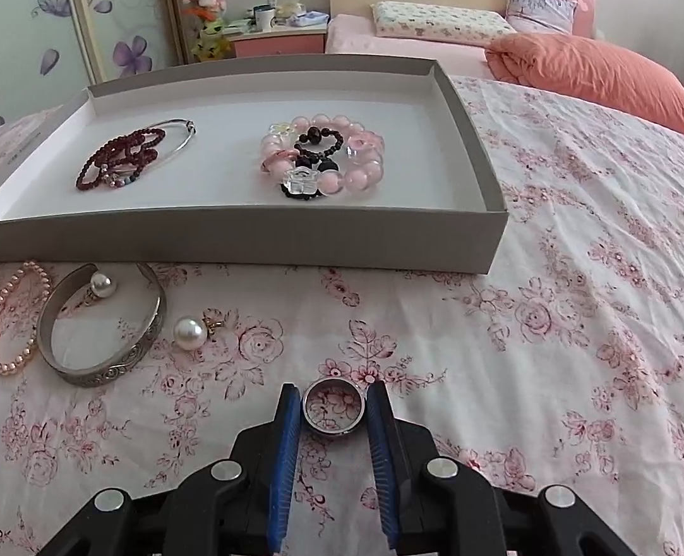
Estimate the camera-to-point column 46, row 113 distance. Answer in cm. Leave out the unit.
35.6

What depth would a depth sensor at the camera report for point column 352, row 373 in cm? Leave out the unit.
13.5

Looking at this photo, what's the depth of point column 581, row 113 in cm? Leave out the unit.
31.2

